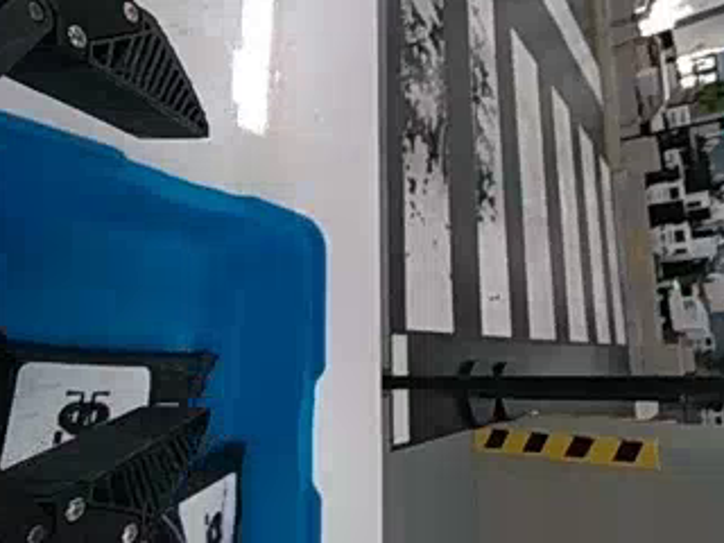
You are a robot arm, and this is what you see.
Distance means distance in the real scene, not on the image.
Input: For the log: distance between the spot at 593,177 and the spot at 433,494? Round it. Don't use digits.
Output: four hundred forty-seven centimetres
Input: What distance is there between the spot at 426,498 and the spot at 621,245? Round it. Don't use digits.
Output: five hundred thirty-three centimetres
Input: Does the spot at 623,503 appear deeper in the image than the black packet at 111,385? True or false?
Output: true
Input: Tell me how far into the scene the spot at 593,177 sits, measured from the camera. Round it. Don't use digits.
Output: five hundred thirty-one centimetres
